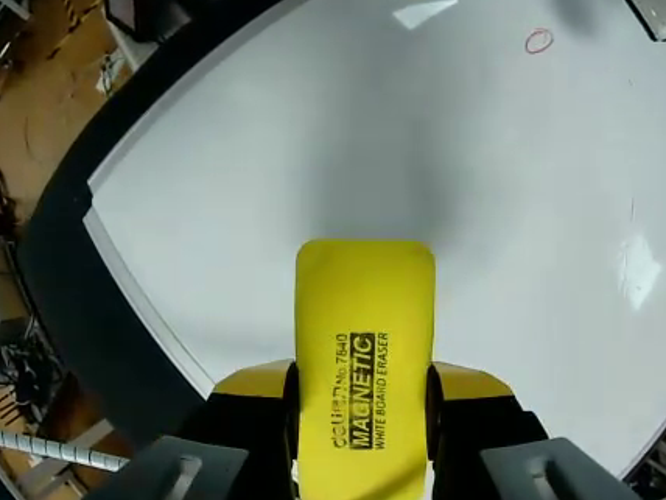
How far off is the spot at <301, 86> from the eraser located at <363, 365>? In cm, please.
~18.3 cm

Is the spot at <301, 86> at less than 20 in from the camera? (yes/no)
yes

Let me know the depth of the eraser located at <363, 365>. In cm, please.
~9.7 cm

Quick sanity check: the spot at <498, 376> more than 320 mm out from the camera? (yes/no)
no

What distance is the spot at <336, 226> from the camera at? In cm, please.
~20.4 cm

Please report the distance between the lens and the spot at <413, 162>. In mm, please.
~199 mm

